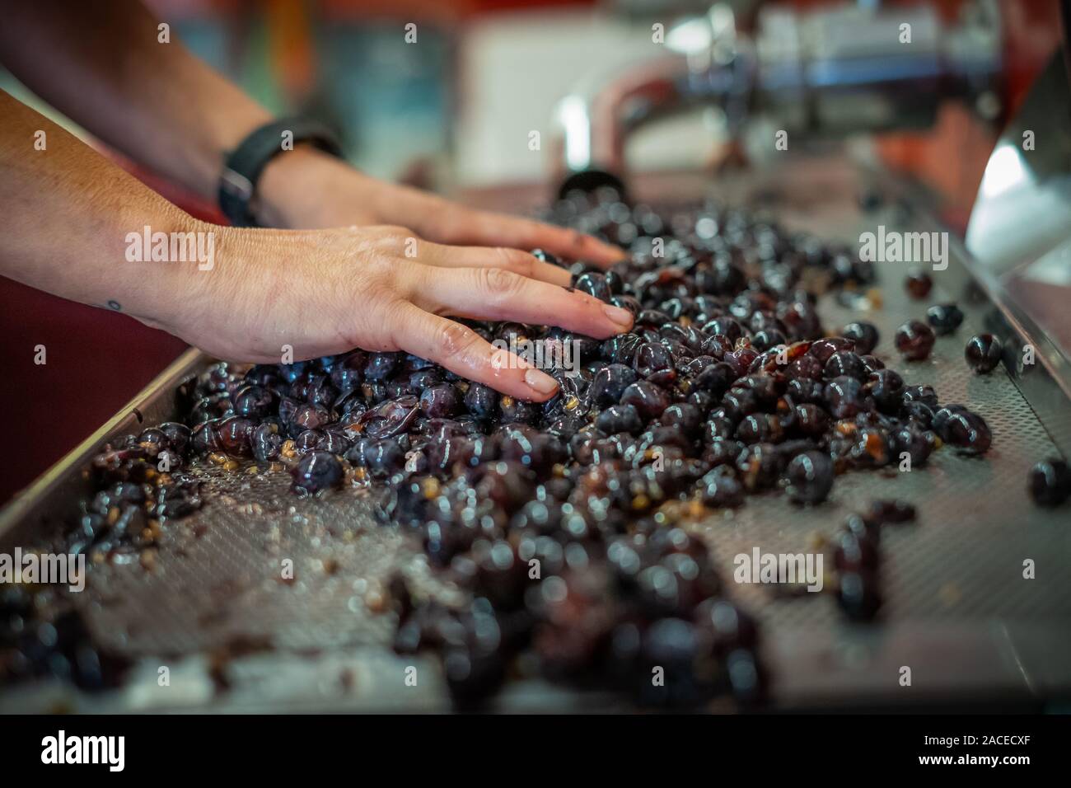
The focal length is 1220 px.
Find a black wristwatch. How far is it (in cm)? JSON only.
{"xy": [258, 160], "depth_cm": 53.2}
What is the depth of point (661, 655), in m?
0.304
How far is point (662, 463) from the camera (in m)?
0.364
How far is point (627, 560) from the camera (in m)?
0.322
